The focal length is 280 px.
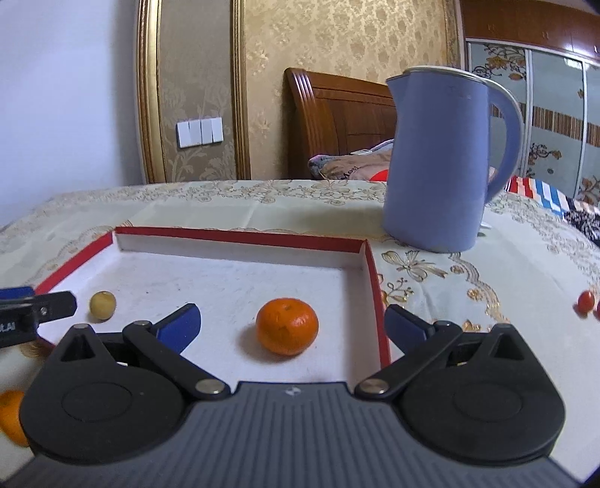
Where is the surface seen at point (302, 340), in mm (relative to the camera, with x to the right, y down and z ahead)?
(7, 69, 179)

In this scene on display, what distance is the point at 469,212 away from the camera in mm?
302

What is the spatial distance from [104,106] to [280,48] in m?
0.765

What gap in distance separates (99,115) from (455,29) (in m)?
3.066

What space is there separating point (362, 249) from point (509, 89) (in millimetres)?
3519

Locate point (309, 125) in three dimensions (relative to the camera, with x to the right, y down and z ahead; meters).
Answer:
(0.075, -0.471, 1.108)

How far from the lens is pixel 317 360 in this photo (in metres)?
0.184

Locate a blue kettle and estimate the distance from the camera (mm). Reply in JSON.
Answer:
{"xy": [442, 161], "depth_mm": 289}

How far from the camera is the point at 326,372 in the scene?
0.175 meters

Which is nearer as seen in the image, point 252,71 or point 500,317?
point 500,317

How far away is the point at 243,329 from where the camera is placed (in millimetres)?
213

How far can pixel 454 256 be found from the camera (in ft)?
1.016

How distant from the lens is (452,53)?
6.358ft

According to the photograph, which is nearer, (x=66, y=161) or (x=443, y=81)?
(x=443, y=81)

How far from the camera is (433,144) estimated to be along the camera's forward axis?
11.33 inches

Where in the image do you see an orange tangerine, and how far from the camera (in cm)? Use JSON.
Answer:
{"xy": [287, 326], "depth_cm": 17.9}

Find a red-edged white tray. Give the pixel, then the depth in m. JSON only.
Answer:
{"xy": [240, 236], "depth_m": 0.295}

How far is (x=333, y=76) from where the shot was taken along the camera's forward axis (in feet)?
3.921

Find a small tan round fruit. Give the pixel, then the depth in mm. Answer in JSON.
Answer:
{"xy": [102, 305], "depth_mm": 204}

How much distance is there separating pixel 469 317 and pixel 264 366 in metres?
0.183

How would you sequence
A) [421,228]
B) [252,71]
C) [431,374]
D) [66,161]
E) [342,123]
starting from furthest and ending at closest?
[342,123], [252,71], [66,161], [421,228], [431,374]
